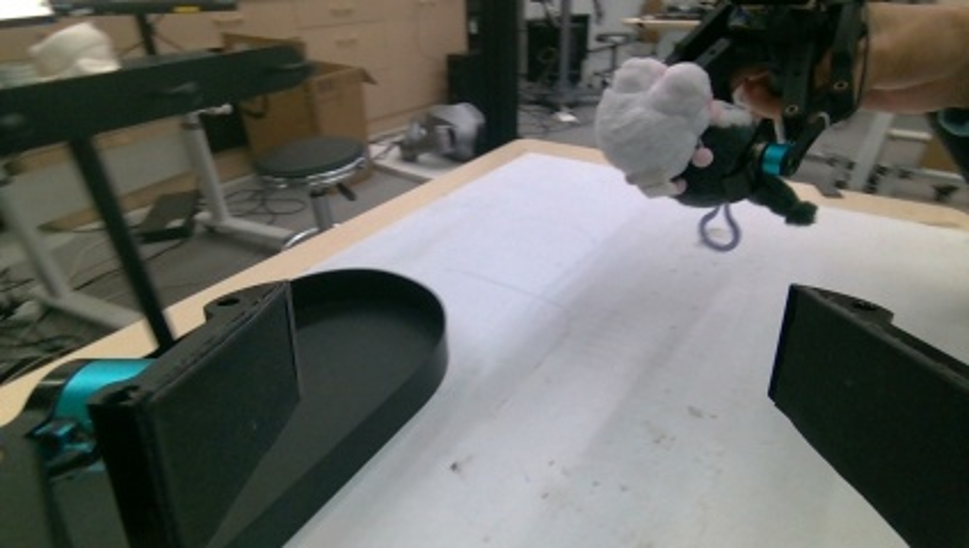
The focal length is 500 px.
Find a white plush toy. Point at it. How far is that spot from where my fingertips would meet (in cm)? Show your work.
Where the fingertips would meet: at (530, 301), depth: about 11.2 cm
White plush toy: at (657, 110), depth: about 22.1 cm
Forward = object depth - fingertip depth = 22.1 - 11.2 = 10.9 cm
Right of the fingertips: about 6.7 cm
Down from the fingertips: about -7.9 cm
Total distance = sqrt(forward^2 + right^2 + down^2) = sqrt(10.9^2 + 6.7^2 + (-7.9)^2) = 15.0 cm
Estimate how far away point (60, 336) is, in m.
1.42
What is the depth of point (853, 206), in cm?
56.2
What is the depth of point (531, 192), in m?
0.60
